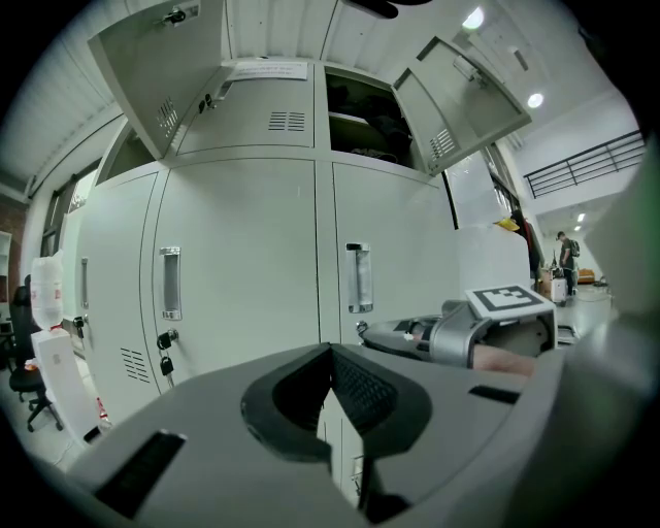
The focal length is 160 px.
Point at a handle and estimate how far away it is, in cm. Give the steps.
Pixel: (358, 254)
Opposite edges: (357, 244), (361, 313)
Span in pixels = sqrt((361 - 357)**2 + (313 - 244)**2) = 69 px
True span ~ 10.7 cm
Depth = focal length * true span / span in pixels = 160 * 10.7 / 69 = 24.8 cm
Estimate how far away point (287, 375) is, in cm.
6.2
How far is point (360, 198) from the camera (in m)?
0.246
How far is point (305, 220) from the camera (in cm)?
22.2
